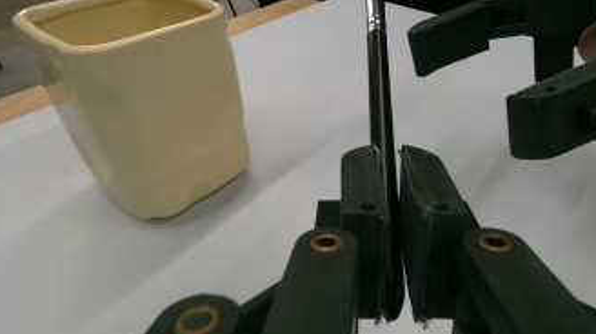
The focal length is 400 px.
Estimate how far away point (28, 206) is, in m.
0.240
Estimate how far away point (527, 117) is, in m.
0.115
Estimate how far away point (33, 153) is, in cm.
28.1
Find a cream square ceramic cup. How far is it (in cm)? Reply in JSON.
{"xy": [129, 44], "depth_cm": 16.7}
